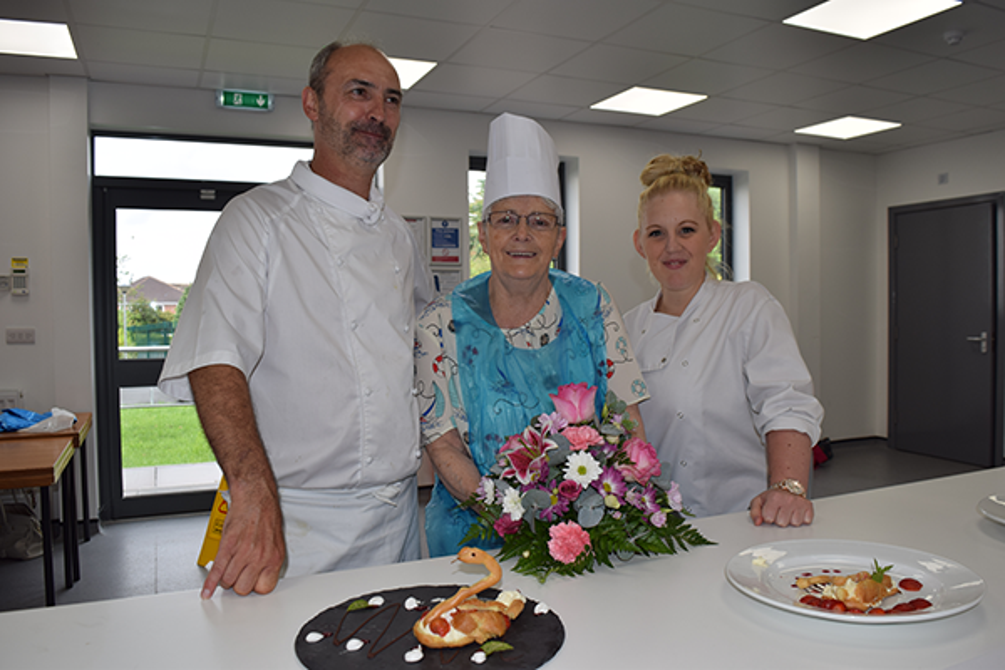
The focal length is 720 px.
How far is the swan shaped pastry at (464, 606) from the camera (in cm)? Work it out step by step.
Edge pixels: (486, 552), (428, 647)
Physical size ≈ 14.0 cm
Size in the image = √((486 - 428)² + (647 - 552)²) = 111 px
Distance from the camera = focal length × physical size / size in the image = 720 × 14.0 / 111 = 90.8 cm
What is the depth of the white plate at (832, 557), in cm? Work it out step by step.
Edge pixels: (726, 567), (982, 596)
Physical size ≈ 39.3 cm
Size in the image = √((982 - 726)² + (596 - 567)²) = 258 px
Distance from the camera = focal length × physical size / size in the image = 720 × 39.3 / 258 = 109.7 cm
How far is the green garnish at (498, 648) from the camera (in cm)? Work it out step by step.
Edge pixels: (481, 650), (509, 644)
Physical size ≈ 3.4 cm
Size in the image = √((509 - 481)² + (650 - 644)²) = 29 px
Distance from the camera = focal length × physical size / size in the image = 720 × 3.4 / 29 = 84.4 cm
